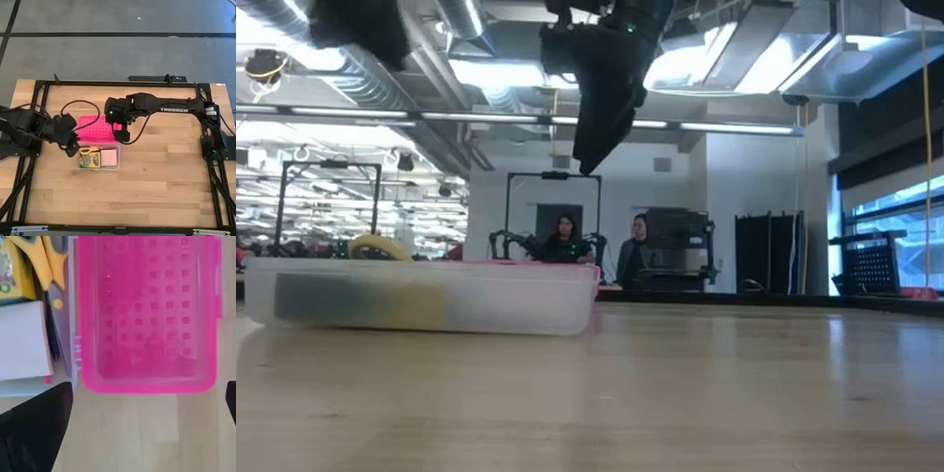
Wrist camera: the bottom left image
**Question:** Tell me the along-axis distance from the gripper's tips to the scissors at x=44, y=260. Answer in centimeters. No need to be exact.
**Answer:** About 14 cm.

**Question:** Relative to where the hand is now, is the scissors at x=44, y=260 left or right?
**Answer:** Left.

